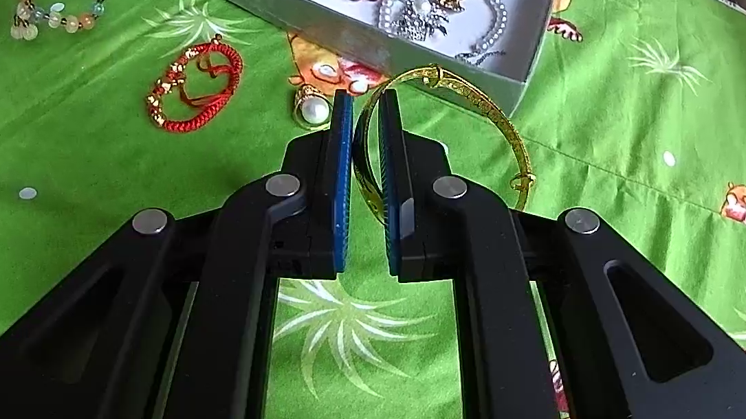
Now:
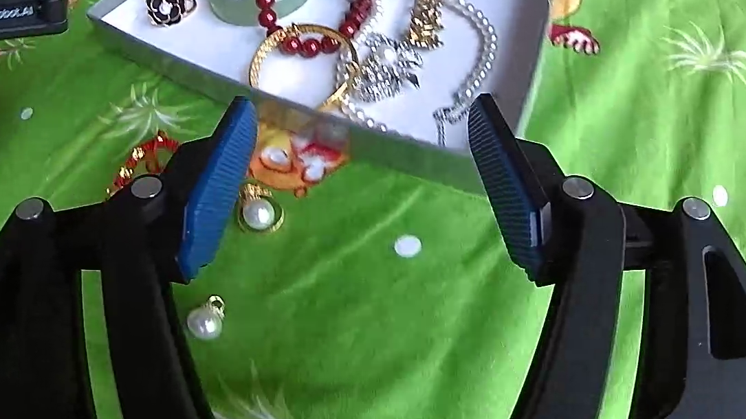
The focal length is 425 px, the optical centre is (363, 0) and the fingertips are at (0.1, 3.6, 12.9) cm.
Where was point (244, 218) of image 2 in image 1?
[302, 114]
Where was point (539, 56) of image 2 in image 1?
[542, 33]
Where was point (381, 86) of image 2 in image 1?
[417, 29]
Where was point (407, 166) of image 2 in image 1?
[435, 91]
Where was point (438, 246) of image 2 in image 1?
[461, 152]
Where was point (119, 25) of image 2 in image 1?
out of view
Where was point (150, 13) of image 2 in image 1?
out of view
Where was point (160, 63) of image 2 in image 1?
out of view
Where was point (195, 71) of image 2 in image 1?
out of view
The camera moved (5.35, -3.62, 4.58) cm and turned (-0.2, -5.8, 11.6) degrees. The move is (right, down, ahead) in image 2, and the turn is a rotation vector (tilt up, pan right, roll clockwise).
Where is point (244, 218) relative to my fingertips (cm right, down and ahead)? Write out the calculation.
In image 1: (302, 114)
Lens distortion: too large to triangulate
Depth ≈ 16.1 cm
Right of the camera ≈ -5.2 cm
Down from the camera ≈ 9.4 cm
From the fingertips = (right, down, depth) - fingertips = (-5.2, 9.4, 16.1) - (0.1, 3.6, 12.9) = (-5.3, 5.8, 3.2) cm
Is that point where the fingertips would close? no
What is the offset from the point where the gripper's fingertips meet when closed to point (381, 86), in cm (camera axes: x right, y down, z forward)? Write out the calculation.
In image 1: (417, 29)
Lens distortion: small
Without the rotation = (417, 29) rotated by (0.2, 5.8, -11.6) degrees = (466, 12)
Shift in x = 466 - 381 = 85 px
Pixels from centre = 466 - 363 = 103 px
Depth = (focal length × move right - pixels from centre × move ahead) / shift = (425 × 5.35 - 103 × 4.58) / 85 = (2273.75 - 471.74) / 85 = 1802.01 / 85 = 21.2 cm
Right of the camera = (x - centre x) × depth / focal length = (381 - 363) × 21.2 / 425 = 0.9 cm
Down from the camera = (y - centre y) × depth / focal length = (86 - 0) × 21.2 / 425 = 4.3 cm
From the fingertips = (right, down, depth) - fingertips = (0.9, 4.3, 21.2) - (0.1, 3.6, 12.9) = (0.8, 0.7, 8.3) cm
Is that point where the fingertips would close? no
